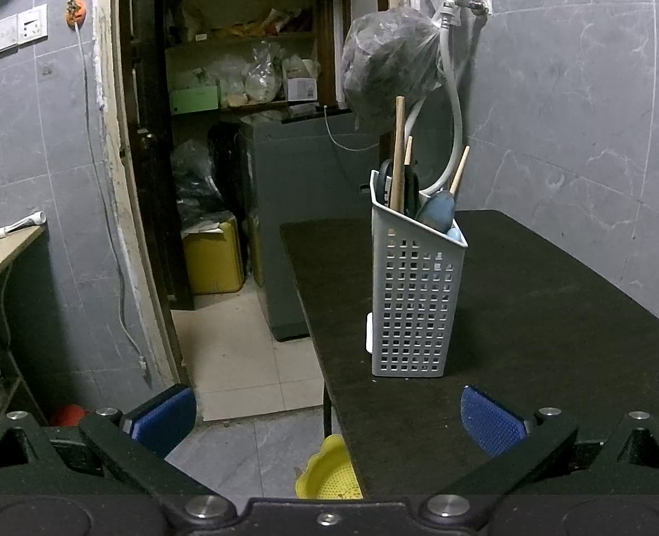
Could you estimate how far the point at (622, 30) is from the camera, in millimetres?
Approx. 437 mm
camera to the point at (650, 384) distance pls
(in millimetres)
Approx. 352 mm
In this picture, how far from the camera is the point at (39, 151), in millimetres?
Approx. 827 mm
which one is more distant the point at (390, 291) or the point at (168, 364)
The point at (168, 364)
